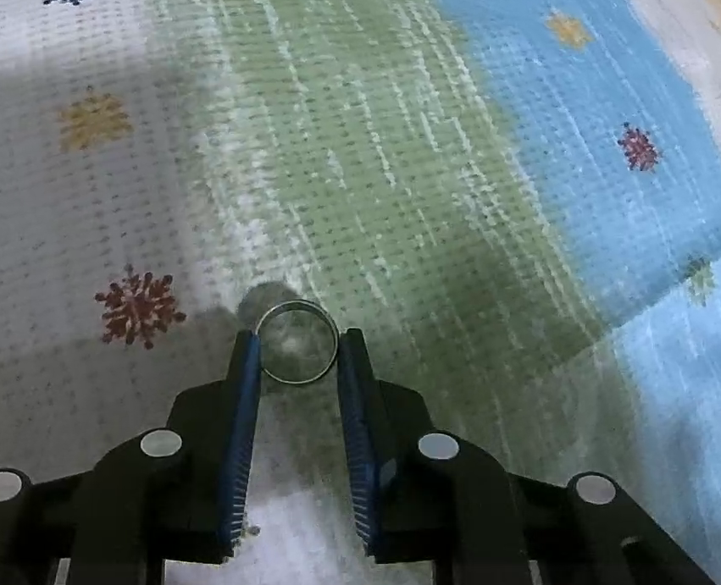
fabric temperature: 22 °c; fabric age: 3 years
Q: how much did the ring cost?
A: can't tell from the photo
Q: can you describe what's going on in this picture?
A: a black gripper with two fingers is holding a thin metallic ring between its tips. below it is a fabric with white, green and blue areas, decorated with small red and yellow flower-like shapes. part of the fabric is in shadow.
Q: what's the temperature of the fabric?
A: the fabric is at 22 °c.
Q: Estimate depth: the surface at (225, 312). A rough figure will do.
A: Roughly 133 millimetres.
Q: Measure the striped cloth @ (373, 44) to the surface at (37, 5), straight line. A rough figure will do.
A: Roughly 123 millimetres.
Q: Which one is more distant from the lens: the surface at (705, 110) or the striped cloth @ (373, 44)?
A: The surface at (705, 110).
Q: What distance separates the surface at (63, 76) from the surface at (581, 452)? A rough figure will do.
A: Roughly 202 millimetres.
